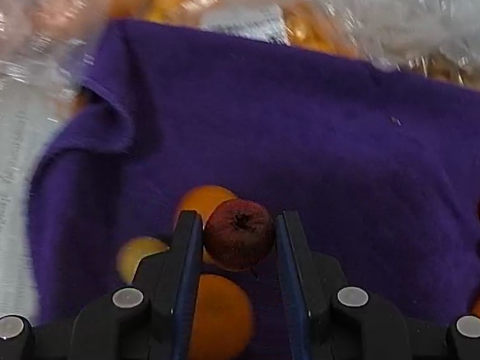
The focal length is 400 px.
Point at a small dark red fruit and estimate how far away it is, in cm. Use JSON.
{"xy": [238, 228], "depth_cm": 11.6}
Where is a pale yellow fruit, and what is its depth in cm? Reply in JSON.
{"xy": [128, 252], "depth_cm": 15.3}
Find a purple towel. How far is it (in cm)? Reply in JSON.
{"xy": [384, 162], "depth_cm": 25.0}
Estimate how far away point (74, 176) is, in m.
0.154
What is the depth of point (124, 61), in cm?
20.7
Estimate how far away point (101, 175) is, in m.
0.173
